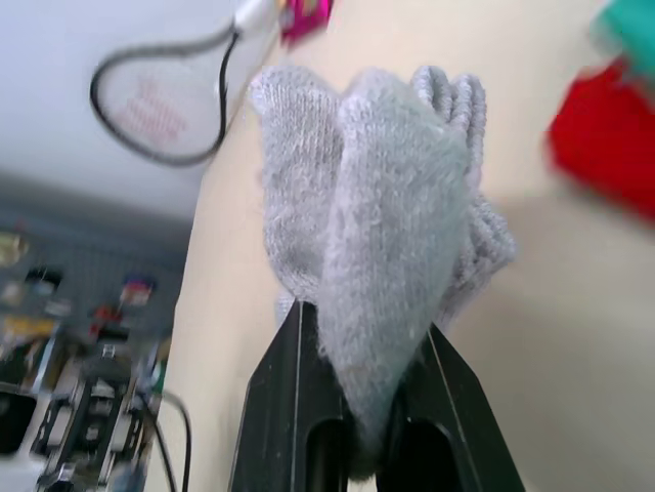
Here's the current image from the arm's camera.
distance from camera to the surface at <410, 147> (millimeters)? Just the number.

60

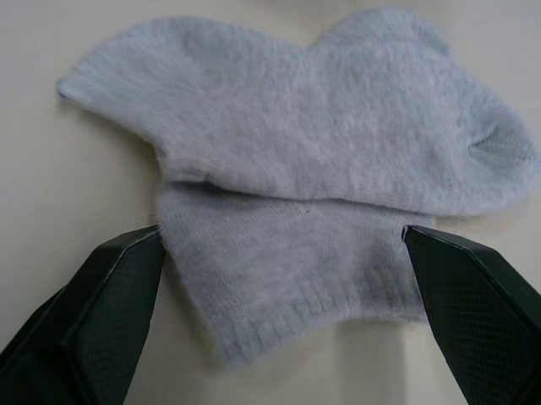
distance from camera to the surface at <200, 172> (millimeters)? Just the number.

89

